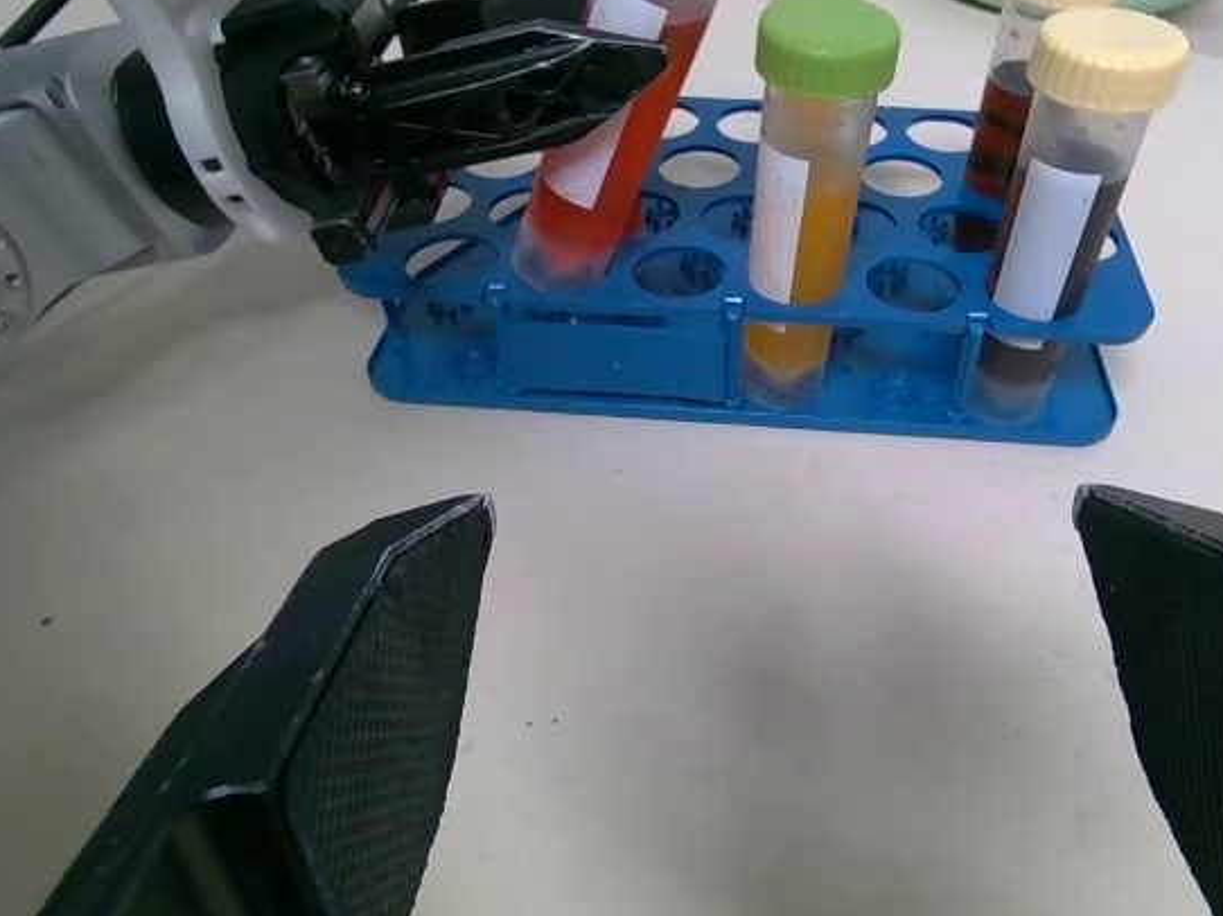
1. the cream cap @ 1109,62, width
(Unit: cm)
around 3.4 cm
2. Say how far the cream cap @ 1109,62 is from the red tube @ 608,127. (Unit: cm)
around 11.8 cm
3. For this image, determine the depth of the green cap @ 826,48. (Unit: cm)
around 19.9 cm
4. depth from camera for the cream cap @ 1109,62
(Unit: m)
around 0.200 m
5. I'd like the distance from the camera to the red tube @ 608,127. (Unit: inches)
around 8.8 in
